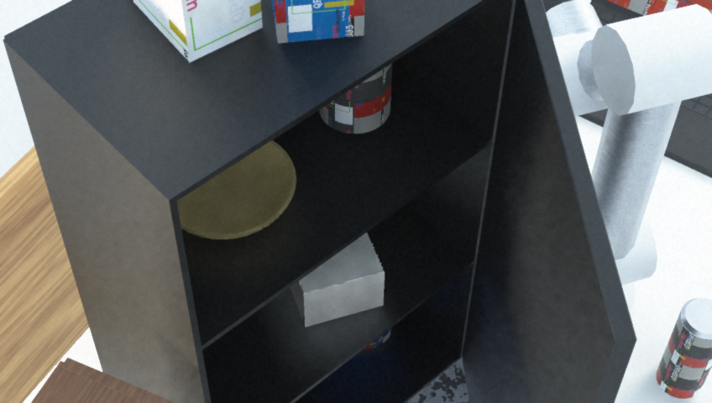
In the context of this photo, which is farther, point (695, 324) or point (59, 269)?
point (59, 269)

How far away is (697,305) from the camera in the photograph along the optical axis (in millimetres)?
1262

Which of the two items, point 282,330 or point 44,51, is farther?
point 282,330

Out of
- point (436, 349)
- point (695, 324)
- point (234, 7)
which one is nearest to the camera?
point (234, 7)

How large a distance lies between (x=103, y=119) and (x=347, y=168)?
0.919 feet

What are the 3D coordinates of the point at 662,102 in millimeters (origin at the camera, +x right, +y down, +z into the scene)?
(281, -92, 1086)

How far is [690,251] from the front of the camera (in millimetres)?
1474

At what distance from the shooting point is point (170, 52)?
34.43 inches

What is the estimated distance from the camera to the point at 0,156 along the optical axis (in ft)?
8.09

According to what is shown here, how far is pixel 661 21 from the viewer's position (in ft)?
3.53

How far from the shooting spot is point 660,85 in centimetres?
106.6

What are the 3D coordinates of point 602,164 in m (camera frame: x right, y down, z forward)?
(0.250, -0.038, 1.200)

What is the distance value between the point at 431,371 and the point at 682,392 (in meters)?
0.28

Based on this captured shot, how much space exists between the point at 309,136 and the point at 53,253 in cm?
59.0

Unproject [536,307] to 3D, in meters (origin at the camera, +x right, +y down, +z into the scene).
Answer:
(0.144, 0.085, 0.940)

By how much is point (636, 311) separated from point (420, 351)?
0.27m

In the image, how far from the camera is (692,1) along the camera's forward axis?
1.68 metres

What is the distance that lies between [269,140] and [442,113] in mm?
307

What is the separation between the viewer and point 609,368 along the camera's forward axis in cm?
74.6

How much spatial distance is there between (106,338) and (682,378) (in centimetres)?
62.6

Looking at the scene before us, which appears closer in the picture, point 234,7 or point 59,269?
point 234,7

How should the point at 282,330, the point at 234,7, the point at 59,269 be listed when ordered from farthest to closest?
the point at 59,269, the point at 282,330, the point at 234,7

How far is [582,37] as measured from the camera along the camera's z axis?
1.21m
